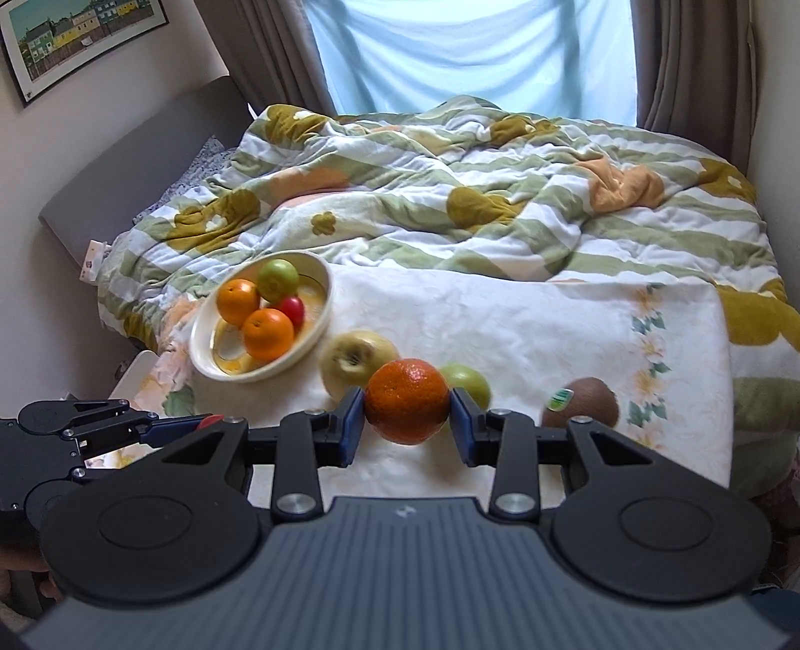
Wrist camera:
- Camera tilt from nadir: 43 deg
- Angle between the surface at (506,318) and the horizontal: 0 deg
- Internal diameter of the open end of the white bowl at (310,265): 18.6 cm
